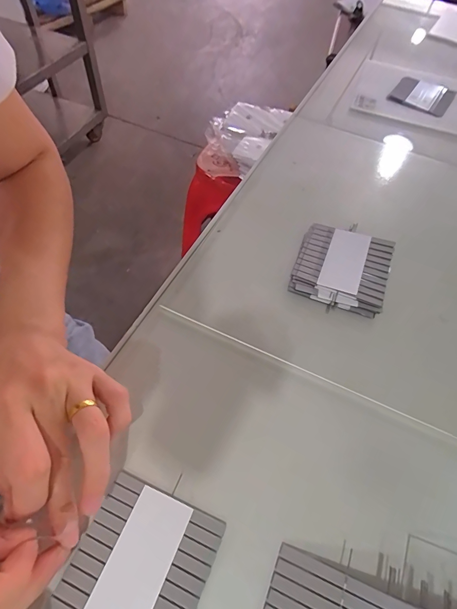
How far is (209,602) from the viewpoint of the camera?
20.6cm

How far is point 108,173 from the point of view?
1.602 meters

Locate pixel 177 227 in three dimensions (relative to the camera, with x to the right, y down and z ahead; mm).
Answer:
(-199, -301, 1393)

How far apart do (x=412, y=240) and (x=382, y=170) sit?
9.7 centimetres

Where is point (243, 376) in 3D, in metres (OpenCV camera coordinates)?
(0.012, 0.057, 0.283)

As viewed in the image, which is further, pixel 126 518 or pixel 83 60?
pixel 83 60

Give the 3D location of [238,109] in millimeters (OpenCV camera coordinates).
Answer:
(24, -495, 911)

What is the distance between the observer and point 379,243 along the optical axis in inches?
13.69

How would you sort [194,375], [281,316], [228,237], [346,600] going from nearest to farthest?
[346,600], [194,375], [281,316], [228,237]

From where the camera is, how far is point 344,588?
0.206 m

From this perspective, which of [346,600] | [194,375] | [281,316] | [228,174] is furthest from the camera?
[228,174]

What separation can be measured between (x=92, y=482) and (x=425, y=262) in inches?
15.94

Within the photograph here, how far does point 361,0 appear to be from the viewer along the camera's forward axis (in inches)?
39.70

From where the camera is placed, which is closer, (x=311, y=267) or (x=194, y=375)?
(x=194, y=375)

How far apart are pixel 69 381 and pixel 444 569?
0.262 metres

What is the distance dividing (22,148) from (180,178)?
1293mm

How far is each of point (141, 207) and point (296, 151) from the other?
116.5 centimetres

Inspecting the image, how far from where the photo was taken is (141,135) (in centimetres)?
175.3

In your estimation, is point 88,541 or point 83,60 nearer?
point 88,541

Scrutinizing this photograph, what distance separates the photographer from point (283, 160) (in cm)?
41.9

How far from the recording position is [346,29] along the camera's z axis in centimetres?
105.5

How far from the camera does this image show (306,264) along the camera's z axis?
1.099 feet

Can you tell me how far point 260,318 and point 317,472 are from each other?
0.411ft
